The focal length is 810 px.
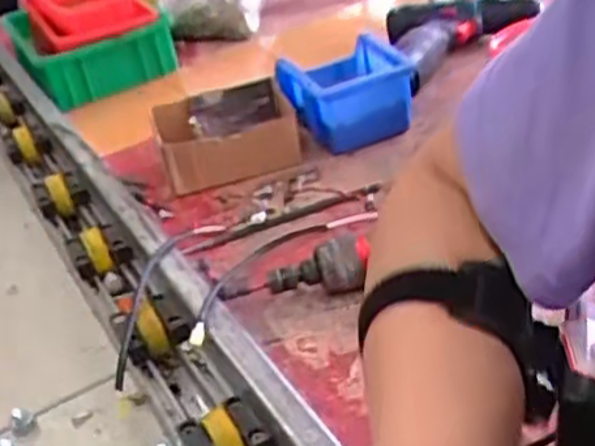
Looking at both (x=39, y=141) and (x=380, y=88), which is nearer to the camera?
(x=380, y=88)

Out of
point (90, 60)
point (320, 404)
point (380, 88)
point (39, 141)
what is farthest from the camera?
point (90, 60)

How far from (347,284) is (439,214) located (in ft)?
0.692

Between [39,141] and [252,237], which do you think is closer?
[252,237]

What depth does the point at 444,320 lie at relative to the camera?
31.5 cm

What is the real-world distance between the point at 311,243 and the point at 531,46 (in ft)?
1.294

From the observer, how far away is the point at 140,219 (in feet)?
2.586

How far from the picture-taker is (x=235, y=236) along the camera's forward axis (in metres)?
0.742

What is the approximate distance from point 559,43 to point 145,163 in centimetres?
69.7

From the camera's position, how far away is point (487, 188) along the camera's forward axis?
336mm

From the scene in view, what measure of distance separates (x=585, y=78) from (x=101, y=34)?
0.992 m

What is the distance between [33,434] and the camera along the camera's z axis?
660mm

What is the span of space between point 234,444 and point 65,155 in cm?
55.5

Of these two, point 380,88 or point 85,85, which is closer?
point 380,88

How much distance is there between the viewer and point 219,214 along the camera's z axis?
2.539 feet

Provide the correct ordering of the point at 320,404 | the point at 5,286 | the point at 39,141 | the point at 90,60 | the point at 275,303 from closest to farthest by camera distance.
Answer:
the point at 320,404, the point at 275,303, the point at 5,286, the point at 39,141, the point at 90,60

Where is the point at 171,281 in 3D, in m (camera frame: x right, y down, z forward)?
(-0.106, 0.049, 0.686)

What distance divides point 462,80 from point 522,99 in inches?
26.22

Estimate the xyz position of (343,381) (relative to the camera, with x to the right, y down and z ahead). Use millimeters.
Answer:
(31, 107, 546)

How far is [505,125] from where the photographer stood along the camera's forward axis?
0.313 m

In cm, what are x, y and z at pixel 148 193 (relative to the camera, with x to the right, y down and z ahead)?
(-15.5, -3.1, 85.0)

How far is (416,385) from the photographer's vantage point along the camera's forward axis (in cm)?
28.2

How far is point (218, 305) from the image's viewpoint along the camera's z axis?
633 millimetres
